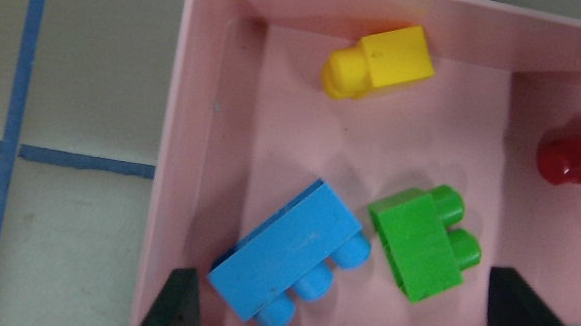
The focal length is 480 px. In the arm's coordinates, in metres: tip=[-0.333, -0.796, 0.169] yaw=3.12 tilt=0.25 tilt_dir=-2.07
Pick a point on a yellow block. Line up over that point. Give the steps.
Yellow block: at (394, 56)
Where the gripper would land: (307, 220)
Error right in the picture ~ 0.053 m
Error up in the picture ~ 0.098 m
Picture right, in the arm's axes = (cos(yaw), sin(yaw)) = (cos(3.12), sin(3.12)) = (-1.000, 0.022)
Picture up, in the arm's axes = (-sin(yaw), cos(yaw)) = (-0.022, -1.000)
Move = error right * picture right + error up * picture up = 0.053 * (-1.000, 0.022) + 0.098 * (-0.022, -1.000) = (-0.055, -0.097) m
Goal = tip + move = (-0.333, -0.796) + (-0.055, -0.097) = (-0.388, -0.893) m
Length of the move = sqrt((-0.055)**2 + (-0.097)**2) = 0.112 m
Lined up to begin with (within 0.02 m)? 0.112 >= 0.02, so no
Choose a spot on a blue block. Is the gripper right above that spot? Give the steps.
Blue block: at (280, 256)
Where the gripper would land: (307, 220)
Error right in the picture ~ -0.017 m
Error up in the picture ~ -0.022 m
Picture right, in the arm's axes = (cos(yaw), sin(yaw)) = (cos(3.12), sin(3.12)) = (-1.000, 0.022)
Picture up, in the arm's axes = (-sin(yaw), cos(yaw)) = (-0.022, -1.000)
Move = error right * picture right + error up * picture up = -0.017 * (-1.000, 0.022) + (-0.022) * (-0.022, -1.000) = (0.017, 0.022) m
Goal = tip + move = (-0.333, -0.796) + (0.017, 0.022) = (-0.316, -0.774) m
Length of the move = sqrt(0.017**2 + 0.022**2) = 0.028 m
Lined up (within 0.02 m)? 0.028 >= 0.02, so no
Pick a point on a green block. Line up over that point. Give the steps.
Green block: at (428, 255)
Where the gripper would land: (307, 220)
Error right in the picture ~ 0.076 m
Error up in the picture ~ -0.024 m
Picture right, in the arm's axes = (cos(yaw), sin(yaw)) = (cos(3.12), sin(3.12)) = (-1.000, 0.022)
Picture up, in the arm's axes = (-sin(yaw), cos(yaw)) = (-0.022, -1.000)
Move = error right * picture right + error up * picture up = 0.076 * (-1.000, 0.022) + (-0.024) * (-0.022, -1.000) = (-0.075, 0.026) m
Goal = tip + move = (-0.333, -0.796) + (-0.075, 0.026) = (-0.408, -0.770) m
Length of the move = sqrt((-0.075)**2 + 0.026**2) = 0.079 m
Lined up to begin with (within 0.02 m)? 0.079 >= 0.02, so no
